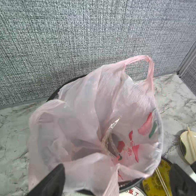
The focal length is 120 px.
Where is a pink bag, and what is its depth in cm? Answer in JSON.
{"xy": [87, 107], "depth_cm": 29.6}
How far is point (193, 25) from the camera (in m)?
0.590
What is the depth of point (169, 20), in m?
0.523
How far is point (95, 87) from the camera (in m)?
0.284
